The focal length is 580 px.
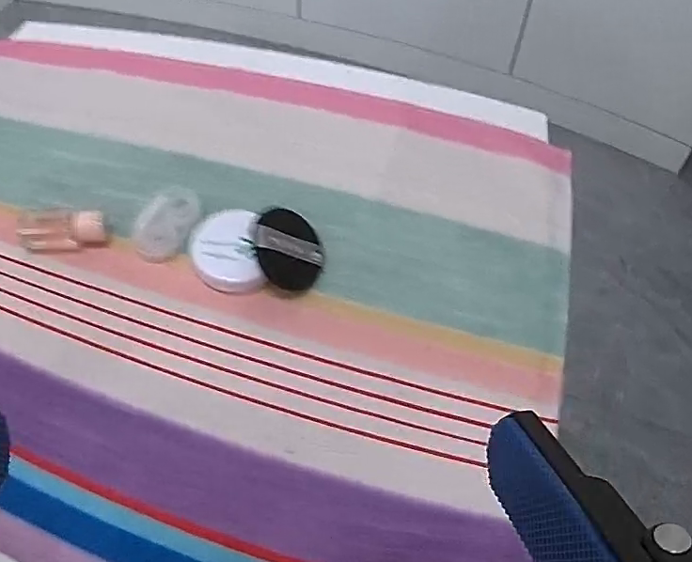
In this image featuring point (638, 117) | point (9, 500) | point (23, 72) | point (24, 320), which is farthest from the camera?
point (638, 117)

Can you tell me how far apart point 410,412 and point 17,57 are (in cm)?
51.4

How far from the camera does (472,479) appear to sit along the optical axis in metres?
0.32

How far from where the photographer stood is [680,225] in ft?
3.59

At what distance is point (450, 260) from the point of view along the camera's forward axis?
407 mm

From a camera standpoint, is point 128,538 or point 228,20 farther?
point 228,20

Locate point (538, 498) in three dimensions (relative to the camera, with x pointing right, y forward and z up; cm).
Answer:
(3.5, 9.4, -3.8)

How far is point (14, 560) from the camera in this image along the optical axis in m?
0.27

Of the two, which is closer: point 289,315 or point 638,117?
point 289,315

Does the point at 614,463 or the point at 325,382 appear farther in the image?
the point at 614,463

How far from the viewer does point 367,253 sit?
404 mm

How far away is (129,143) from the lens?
1.457ft

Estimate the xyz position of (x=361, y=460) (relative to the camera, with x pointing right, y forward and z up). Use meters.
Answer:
(0.011, 0.326, -0.104)

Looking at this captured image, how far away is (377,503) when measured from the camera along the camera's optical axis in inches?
12.34

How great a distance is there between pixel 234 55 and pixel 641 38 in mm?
847

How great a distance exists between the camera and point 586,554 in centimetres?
7.7

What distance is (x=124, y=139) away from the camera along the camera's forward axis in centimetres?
44.5

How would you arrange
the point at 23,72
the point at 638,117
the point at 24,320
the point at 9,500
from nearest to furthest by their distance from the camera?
the point at 9,500
the point at 24,320
the point at 23,72
the point at 638,117

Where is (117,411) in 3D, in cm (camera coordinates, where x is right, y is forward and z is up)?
(-13.5, 32.5, -8.0)

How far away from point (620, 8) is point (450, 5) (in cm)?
34.0

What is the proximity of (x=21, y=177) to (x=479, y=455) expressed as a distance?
0.40 metres

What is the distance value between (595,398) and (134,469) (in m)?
0.78

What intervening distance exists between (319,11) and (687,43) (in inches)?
30.74
